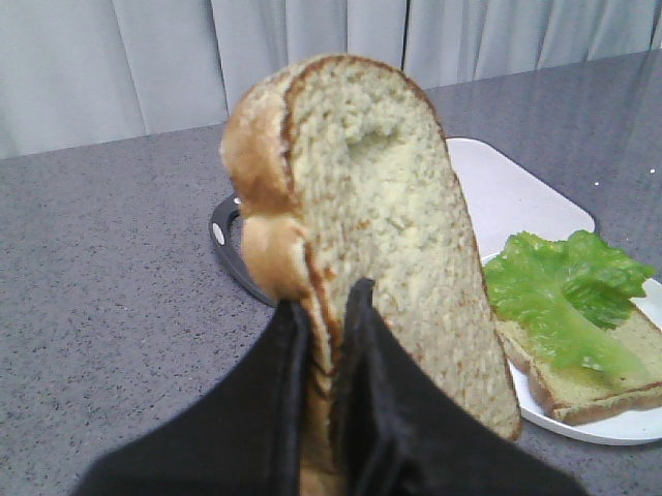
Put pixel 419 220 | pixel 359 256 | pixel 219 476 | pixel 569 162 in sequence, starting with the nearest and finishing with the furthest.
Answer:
pixel 219 476 < pixel 359 256 < pixel 419 220 < pixel 569 162

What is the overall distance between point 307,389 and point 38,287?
16.54 inches

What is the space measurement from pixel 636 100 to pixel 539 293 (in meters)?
0.560

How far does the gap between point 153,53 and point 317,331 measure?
62.9cm

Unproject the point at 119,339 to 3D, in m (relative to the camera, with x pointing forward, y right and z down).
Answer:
(0.396, -0.165, 0.089)

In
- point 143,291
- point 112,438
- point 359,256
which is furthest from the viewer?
point 143,291

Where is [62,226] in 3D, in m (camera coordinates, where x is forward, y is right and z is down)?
(0.524, -0.276, 0.002)

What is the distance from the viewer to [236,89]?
712 millimetres

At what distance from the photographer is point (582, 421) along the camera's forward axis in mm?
313

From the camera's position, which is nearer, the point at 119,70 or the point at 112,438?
the point at 112,438

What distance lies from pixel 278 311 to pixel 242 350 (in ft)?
0.943

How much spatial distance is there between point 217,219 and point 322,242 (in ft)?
1.278

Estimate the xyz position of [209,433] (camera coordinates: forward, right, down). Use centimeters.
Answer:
(6.6, -1.6, 2.7)

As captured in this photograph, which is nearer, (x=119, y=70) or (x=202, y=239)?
(x=202, y=239)

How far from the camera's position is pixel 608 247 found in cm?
39.4

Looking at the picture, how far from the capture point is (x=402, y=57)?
2.599 ft

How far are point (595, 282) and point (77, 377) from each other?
0.375 m

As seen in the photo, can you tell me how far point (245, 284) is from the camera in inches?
16.86

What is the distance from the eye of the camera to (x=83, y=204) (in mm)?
558

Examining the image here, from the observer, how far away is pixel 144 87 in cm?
66.7

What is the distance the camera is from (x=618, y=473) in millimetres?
298

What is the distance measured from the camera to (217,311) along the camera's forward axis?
417 mm

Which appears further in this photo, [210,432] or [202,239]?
[202,239]
